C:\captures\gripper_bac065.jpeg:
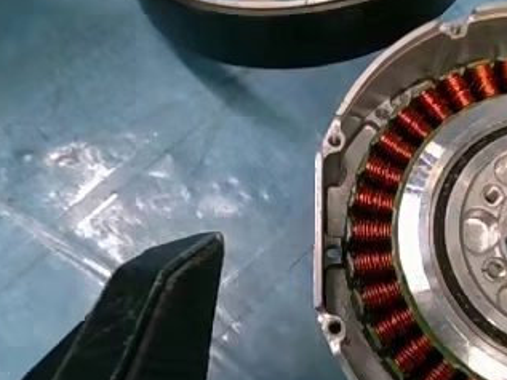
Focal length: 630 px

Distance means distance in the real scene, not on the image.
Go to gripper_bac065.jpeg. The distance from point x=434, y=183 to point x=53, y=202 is 91 mm.
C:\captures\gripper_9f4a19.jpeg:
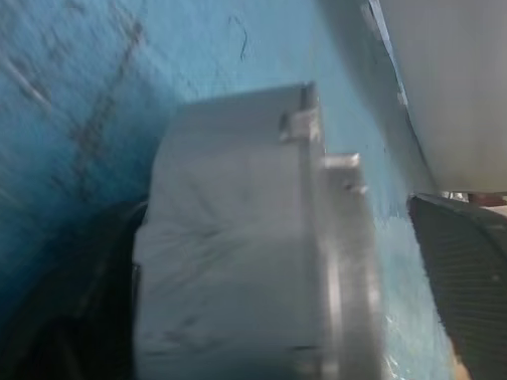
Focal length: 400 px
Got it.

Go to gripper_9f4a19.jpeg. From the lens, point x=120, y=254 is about 73 mm away.
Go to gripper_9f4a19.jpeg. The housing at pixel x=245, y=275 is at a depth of 62 mm.
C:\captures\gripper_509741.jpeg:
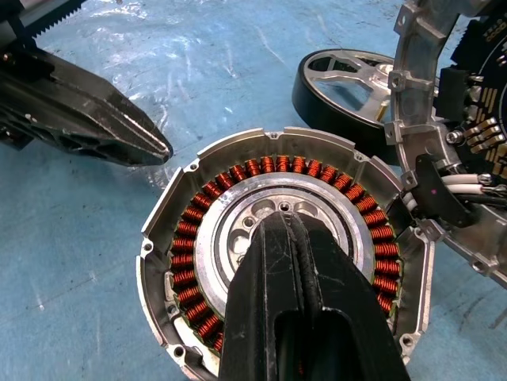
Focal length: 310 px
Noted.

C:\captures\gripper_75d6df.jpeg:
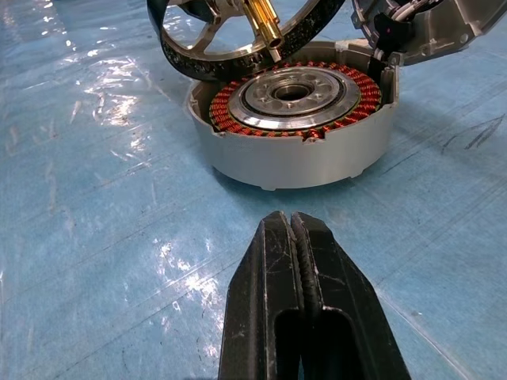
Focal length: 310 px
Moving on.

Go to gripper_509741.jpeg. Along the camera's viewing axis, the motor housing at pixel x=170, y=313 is 100 mm out.
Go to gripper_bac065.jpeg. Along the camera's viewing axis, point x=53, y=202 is 157 mm out.
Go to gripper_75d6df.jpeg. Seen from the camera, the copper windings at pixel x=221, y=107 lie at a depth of 146 mm.
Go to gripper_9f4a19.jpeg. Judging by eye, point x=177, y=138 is 78 mm from the camera.
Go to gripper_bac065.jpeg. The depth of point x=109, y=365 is 67 mm.
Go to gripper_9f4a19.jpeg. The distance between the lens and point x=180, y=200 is 70 mm.
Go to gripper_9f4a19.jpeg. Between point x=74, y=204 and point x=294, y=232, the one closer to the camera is point x=294, y=232.
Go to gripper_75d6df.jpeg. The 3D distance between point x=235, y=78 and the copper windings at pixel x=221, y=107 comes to 23 mm.
